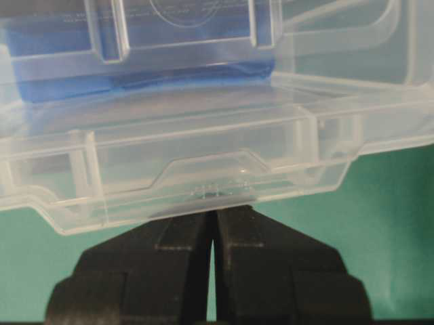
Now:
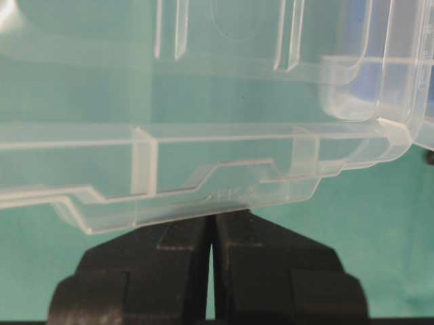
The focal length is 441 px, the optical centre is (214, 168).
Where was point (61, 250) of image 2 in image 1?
out of view
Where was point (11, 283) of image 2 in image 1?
out of view
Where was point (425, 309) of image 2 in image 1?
out of view
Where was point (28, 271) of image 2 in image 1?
out of view
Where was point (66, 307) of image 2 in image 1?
on the gripper
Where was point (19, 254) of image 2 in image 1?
out of view
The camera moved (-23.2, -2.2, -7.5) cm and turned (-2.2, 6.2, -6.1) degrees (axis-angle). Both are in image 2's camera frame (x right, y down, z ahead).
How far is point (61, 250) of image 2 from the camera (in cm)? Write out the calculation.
In image 1: out of view, so can't triangulate
Depth by eye ≈ 32.2 cm
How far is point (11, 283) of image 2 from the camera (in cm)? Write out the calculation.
In image 1: out of view, so can't triangulate
Depth by eye ≈ 31.7 cm
